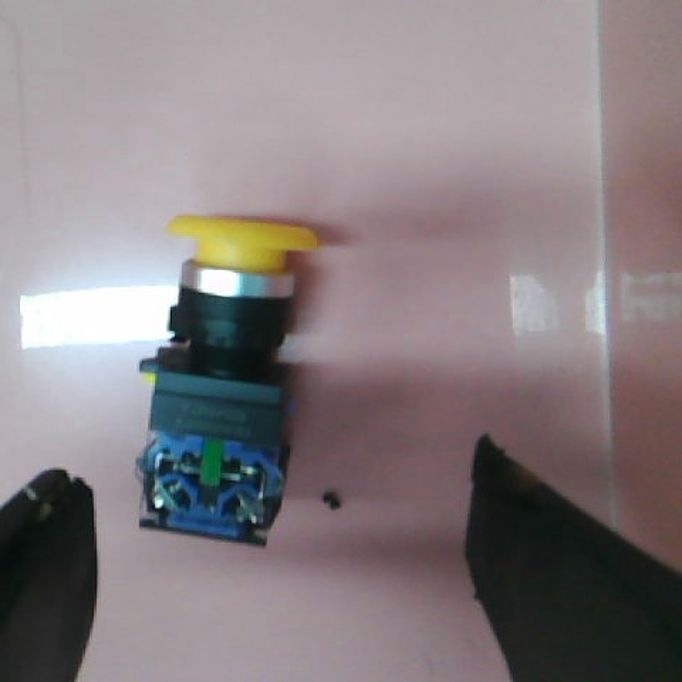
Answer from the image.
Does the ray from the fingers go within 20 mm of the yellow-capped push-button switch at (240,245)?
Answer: no
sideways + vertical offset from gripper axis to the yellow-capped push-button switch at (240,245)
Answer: left: 9 mm and up: 30 mm
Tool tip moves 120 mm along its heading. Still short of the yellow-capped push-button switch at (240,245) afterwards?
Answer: no
